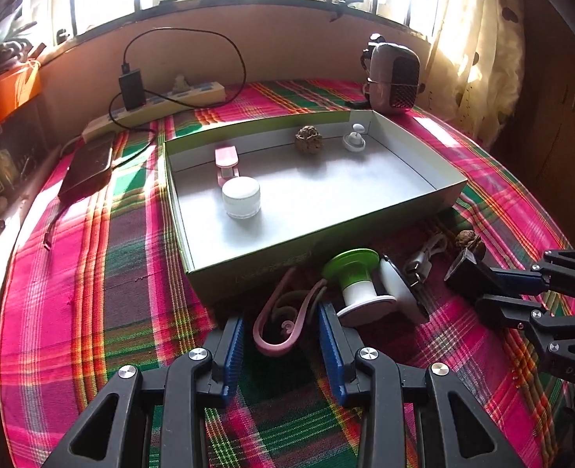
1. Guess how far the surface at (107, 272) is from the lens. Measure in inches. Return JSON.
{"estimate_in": 5.3}
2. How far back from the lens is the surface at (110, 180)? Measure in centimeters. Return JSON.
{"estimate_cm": 20.4}
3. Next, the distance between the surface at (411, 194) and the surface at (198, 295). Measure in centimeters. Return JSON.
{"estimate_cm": 19.8}
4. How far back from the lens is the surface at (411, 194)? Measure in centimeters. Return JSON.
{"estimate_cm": 20.5}
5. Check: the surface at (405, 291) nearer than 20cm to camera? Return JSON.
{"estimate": true}
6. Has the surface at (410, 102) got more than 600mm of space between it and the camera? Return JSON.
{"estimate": false}
